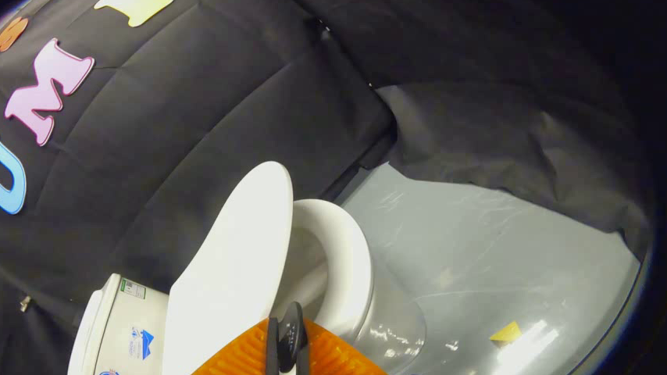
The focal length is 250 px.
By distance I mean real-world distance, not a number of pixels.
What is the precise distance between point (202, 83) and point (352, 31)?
0.493 meters

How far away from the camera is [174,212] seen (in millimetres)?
740

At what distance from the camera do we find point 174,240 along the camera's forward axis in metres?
0.777

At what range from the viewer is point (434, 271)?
2.037 feet

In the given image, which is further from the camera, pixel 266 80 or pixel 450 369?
pixel 266 80

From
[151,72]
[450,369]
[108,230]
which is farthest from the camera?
[108,230]

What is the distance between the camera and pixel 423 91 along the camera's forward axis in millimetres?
699

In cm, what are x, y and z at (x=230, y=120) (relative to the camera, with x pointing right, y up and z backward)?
(-30.9, 24.9, -71.7)

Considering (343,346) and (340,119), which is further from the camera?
(340,119)

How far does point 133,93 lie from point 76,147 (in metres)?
0.284

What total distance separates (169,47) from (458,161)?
1.008m

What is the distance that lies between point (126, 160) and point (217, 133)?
320 mm

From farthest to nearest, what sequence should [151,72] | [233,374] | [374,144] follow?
[374,144] > [151,72] > [233,374]

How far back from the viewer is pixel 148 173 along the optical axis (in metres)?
0.644

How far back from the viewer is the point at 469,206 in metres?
0.717

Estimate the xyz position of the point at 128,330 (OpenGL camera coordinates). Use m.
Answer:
(-0.407, -0.331, -0.299)

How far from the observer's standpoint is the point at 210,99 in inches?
25.84

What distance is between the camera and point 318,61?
0.768m

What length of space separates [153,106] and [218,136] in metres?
0.243

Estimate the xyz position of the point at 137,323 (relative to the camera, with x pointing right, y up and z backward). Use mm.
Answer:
(-408, -329, -334)

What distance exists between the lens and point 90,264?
23.69 inches

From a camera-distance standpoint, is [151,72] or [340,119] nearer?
[151,72]

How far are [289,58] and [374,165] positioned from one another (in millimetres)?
638
